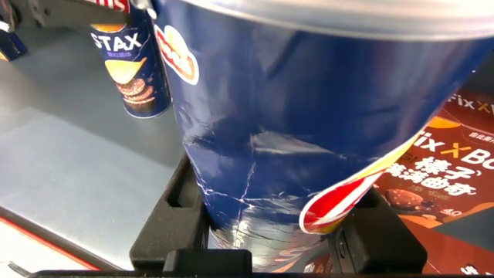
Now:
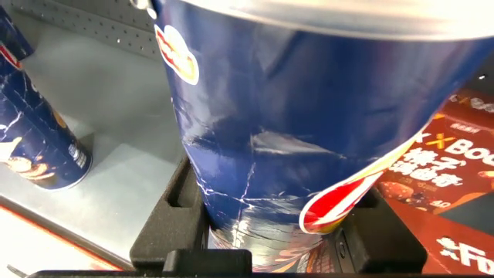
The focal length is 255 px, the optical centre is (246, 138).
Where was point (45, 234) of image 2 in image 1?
[40, 243]
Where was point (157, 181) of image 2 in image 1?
[156, 185]
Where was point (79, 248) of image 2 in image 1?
[75, 257]
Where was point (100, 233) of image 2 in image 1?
[98, 241]
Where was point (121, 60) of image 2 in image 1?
hidden
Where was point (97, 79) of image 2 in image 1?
[92, 79]
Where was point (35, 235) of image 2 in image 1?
[30, 244]
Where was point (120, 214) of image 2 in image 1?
[117, 221]
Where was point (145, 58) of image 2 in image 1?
hidden
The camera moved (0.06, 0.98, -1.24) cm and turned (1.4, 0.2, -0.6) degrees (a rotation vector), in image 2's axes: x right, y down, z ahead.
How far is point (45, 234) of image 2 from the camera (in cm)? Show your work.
Match in image 1: (40, 243)
Lens distortion: small
Corrected for the turn = (40, 243) rotated by (-1.4, -0.2, 0.6) degrees = (35, 248)
Parallax in y = 248 - 234 = 14 px
Pixels from centre = 248 - 138 = 110 px
Depth = (focal length · move down - pixels from centre · move ahead) / parallax = (255 · 0.98 - 110 · (-1.24)) / 14 = (249.9 - (-136.4)) / 14 = 386.3 / 14 = 27.6 cm
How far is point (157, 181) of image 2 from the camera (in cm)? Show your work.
Match in image 1: (156, 185)
Lens distortion: small
Corrected for the turn = (156, 185) rotated by (-1.4, -0.2, 0.6) degrees = (154, 191)
Parallax in y = 191 - 181 = 10 px
Pixels from centre = 191 - 138 = 53 px
Depth = (focal length · move down - pixels from centre · move ahead) / parallax = (255 · 0.98 - 53 · (-1.24)) / 10 = (249.9 - (-65.72)) / 10 = 315.62 / 10 = 31.6 cm
